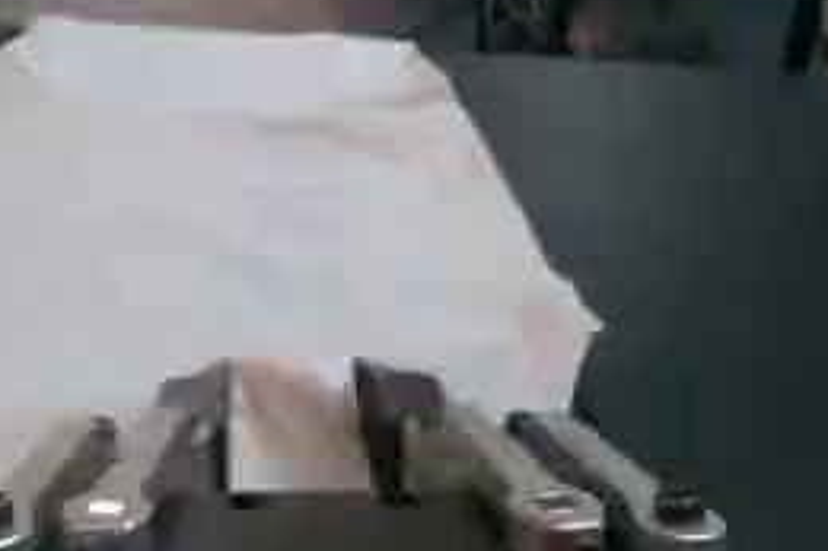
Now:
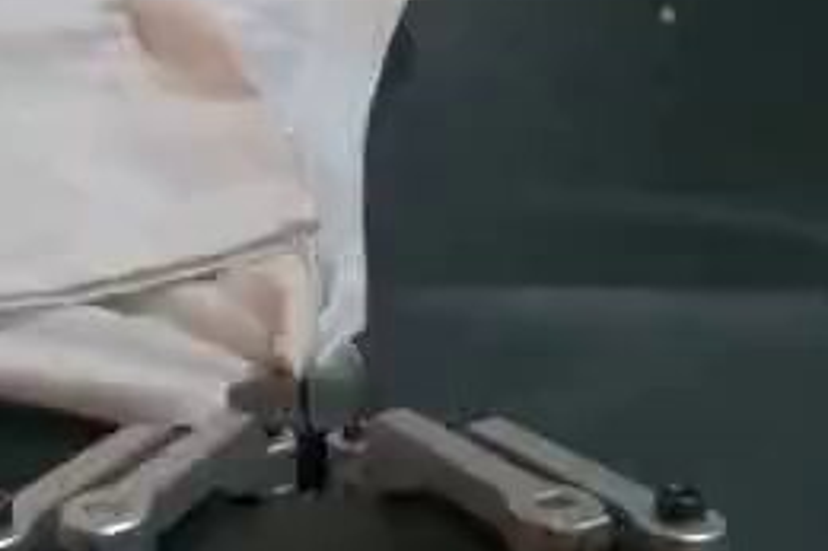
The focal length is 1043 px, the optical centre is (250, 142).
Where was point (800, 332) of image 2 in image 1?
out of view
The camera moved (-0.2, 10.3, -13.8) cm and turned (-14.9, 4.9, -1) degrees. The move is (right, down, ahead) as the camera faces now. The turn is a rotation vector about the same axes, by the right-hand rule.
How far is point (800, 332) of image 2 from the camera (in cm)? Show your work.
Same point in image 1: out of view, so can't triangulate
Estimated depth: about 26.5 cm
